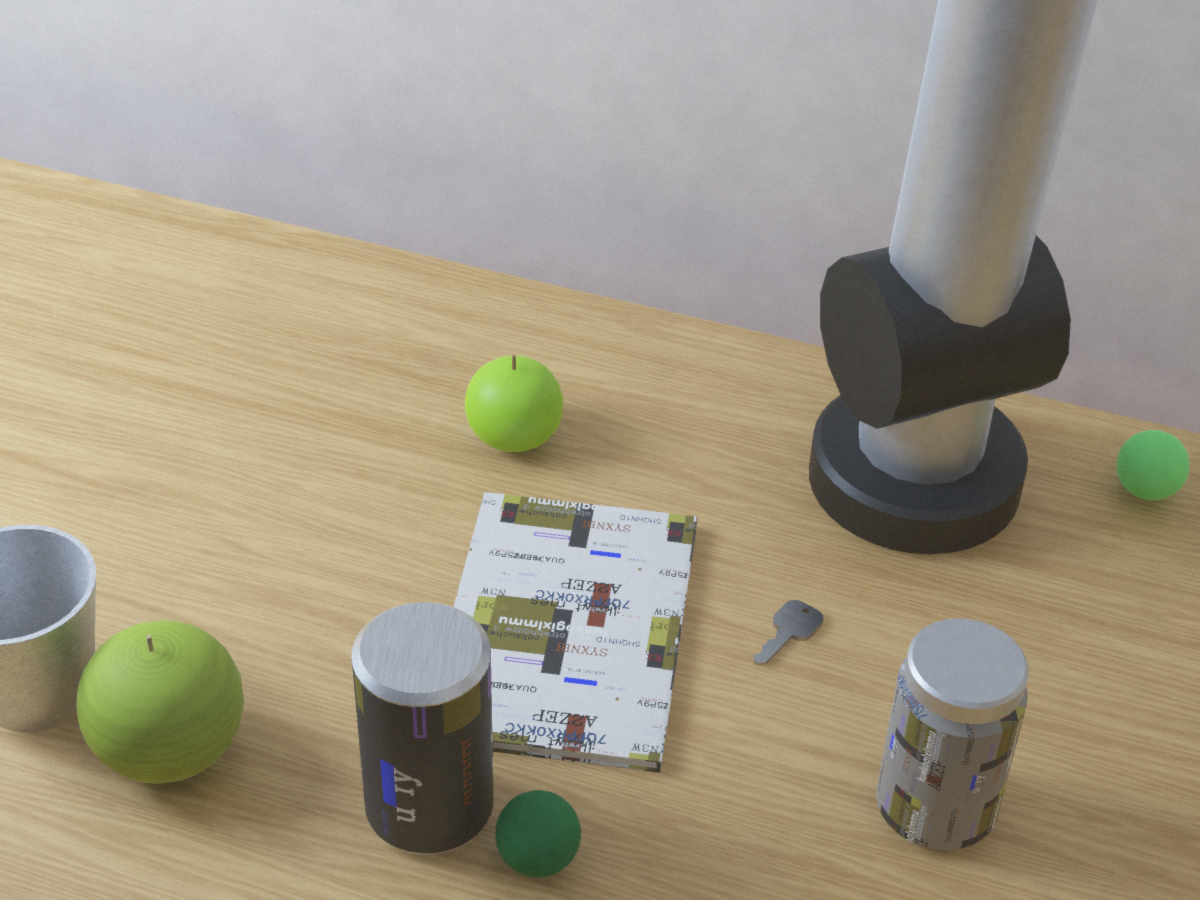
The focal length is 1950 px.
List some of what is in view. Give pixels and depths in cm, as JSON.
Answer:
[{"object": "ball", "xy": [1153, 465], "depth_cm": 116.6}, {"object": "key", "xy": [790, 628], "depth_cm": 110.3}]

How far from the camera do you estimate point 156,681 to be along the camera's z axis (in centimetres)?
96.9

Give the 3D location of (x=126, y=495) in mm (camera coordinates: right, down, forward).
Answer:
(-285, 27, 1175)

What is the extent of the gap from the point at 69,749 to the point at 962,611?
50.0 cm

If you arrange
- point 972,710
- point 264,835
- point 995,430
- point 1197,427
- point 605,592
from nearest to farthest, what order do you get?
point 972,710
point 264,835
point 605,592
point 995,430
point 1197,427

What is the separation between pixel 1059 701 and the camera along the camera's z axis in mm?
1072

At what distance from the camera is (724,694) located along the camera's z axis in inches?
42.12

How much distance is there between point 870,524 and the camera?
114.7cm

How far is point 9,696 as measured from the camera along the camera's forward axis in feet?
3.315

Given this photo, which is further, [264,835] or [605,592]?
[605,592]

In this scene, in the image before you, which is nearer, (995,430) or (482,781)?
(482,781)

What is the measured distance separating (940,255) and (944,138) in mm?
71

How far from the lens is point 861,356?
1.102m

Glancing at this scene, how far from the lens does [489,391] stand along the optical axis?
117.9 centimetres

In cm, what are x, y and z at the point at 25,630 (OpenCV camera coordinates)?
(-31.4, 9.9, 106.9)

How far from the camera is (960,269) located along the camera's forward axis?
1040 mm

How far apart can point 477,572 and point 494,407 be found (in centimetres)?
11.1

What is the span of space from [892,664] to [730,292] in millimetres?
420
